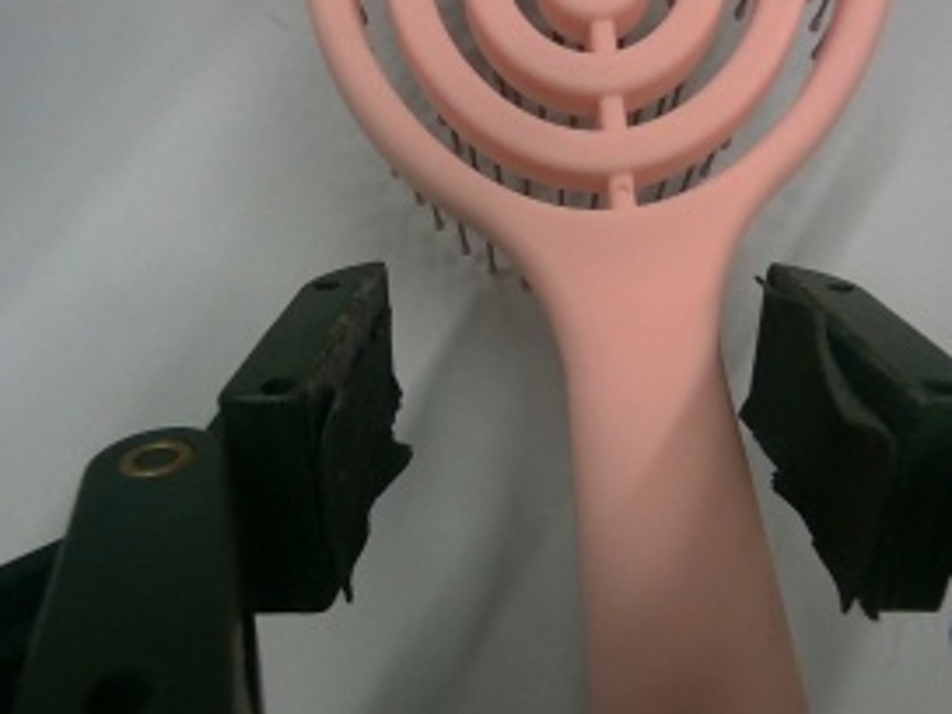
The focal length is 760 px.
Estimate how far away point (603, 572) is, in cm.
7.8
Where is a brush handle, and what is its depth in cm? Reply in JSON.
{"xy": [691, 666], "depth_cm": 7.3}
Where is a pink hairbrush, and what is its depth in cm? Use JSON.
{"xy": [565, 127], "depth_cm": 9.3}
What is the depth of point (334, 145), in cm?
12.6
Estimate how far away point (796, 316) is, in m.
0.085
